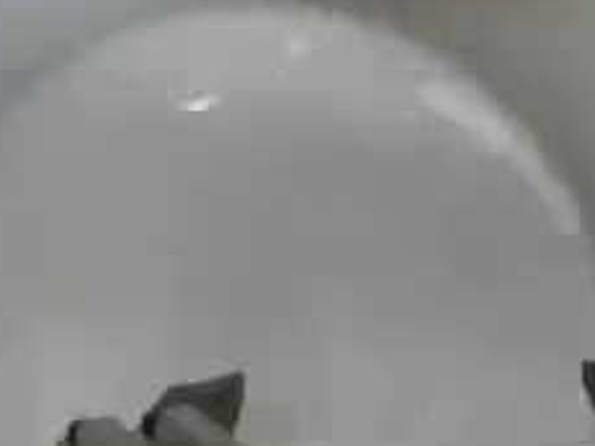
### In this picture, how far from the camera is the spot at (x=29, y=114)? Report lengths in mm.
approximately 369 millimetres

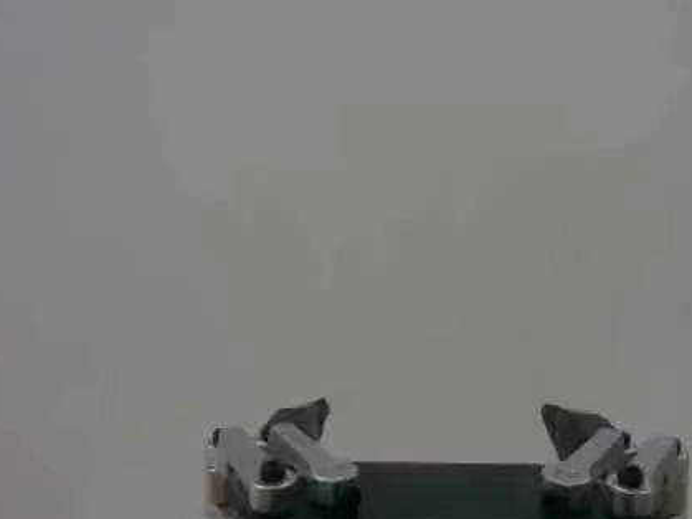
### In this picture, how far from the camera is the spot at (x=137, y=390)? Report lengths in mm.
approximately 758 millimetres

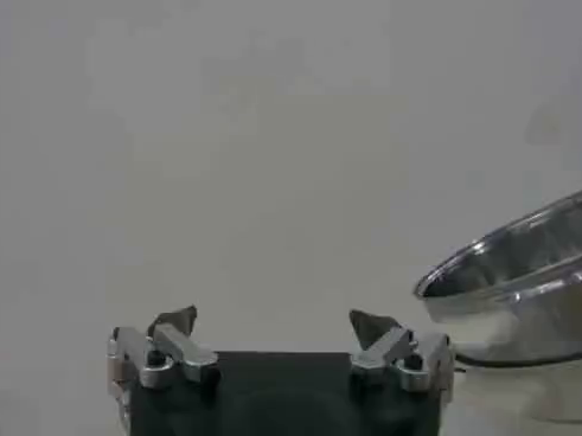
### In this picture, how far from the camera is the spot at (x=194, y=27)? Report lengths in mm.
approximately 718 millimetres

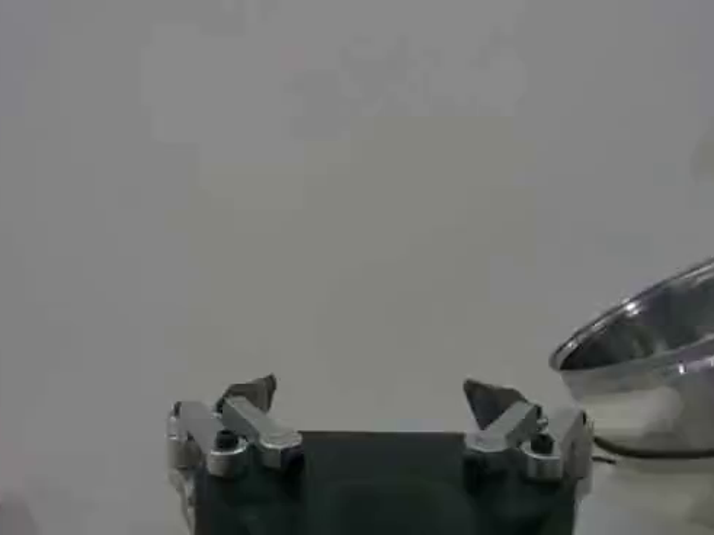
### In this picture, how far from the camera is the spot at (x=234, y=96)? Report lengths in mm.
approximately 710 millimetres

